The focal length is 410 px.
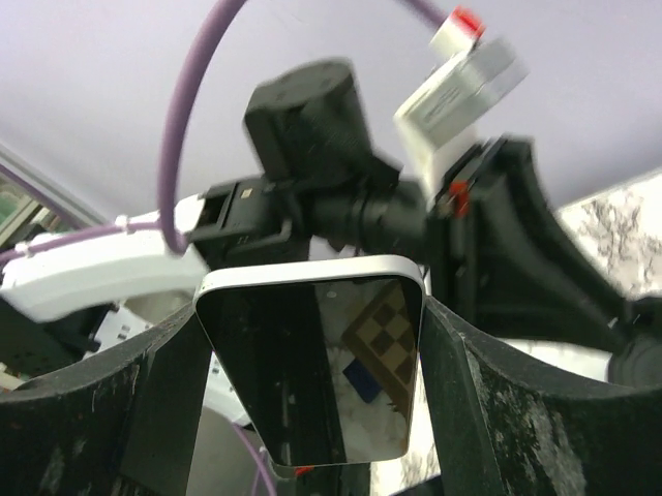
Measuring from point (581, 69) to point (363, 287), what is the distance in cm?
50.4

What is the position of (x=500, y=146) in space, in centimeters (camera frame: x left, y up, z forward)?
(-9.2, 5.8, 22.3)

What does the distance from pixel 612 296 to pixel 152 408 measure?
23.5 centimetres

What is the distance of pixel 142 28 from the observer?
49.5 cm

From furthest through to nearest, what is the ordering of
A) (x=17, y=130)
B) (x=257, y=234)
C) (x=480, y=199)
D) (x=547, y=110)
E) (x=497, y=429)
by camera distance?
(x=17, y=130), (x=547, y=110), (x=257, y=234), (x=480, y=199), (x=497, y=429)

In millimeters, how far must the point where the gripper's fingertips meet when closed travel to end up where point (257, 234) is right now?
134

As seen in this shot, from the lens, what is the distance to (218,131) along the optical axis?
0.57 m

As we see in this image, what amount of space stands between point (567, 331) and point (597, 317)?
0.70 inches

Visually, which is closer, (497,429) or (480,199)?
(497,429)

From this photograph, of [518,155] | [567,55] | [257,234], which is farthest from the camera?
[567,55]

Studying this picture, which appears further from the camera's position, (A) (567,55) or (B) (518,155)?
(A) (567,55)

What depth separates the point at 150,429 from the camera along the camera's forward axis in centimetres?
9.4

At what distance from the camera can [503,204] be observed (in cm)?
20.0

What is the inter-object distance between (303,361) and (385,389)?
34 millimetres

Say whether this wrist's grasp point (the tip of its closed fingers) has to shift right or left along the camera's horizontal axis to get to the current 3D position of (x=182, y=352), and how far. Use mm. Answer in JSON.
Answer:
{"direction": "left", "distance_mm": 37}

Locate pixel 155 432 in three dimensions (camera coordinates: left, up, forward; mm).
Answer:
(43, -44, 96)

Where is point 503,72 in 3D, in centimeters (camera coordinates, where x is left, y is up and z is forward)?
(-7.3, 7.6, 17.2)

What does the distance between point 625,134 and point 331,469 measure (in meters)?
0.58

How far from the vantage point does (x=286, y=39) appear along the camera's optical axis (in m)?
0.48

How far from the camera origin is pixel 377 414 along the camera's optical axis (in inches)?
6.25

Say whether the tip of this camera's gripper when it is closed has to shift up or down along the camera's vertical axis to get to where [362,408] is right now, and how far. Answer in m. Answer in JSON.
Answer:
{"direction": "down", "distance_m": 0.041}

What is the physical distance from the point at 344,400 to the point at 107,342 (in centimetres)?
34.1

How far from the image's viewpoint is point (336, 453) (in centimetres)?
17.6

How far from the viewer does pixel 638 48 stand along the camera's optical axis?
1.476ft

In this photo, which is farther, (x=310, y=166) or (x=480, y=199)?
(x=310, y=166)

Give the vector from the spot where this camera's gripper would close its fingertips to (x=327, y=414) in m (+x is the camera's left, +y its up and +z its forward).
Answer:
(-0.004, -0.045, 0.009)

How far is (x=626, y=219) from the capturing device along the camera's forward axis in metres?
0.49
